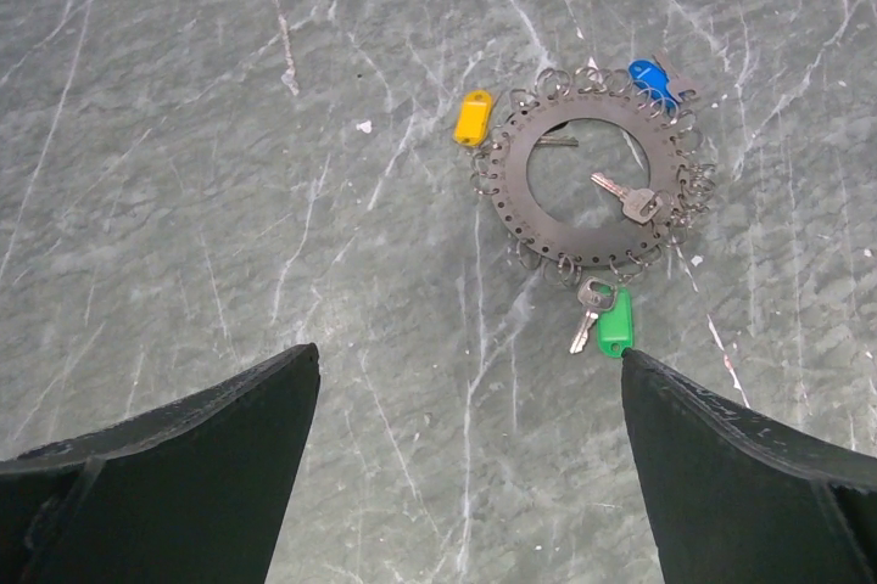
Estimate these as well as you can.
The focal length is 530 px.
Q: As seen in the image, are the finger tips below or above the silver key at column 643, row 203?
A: Below
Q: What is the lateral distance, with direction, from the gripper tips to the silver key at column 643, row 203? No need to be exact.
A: Right: 11 centimeters
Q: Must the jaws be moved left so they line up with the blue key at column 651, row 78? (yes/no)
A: No
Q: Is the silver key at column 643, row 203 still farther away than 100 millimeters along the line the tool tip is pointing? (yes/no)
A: Yes
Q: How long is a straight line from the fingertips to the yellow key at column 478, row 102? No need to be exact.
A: About 29 centimeters
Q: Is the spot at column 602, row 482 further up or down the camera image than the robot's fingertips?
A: Down
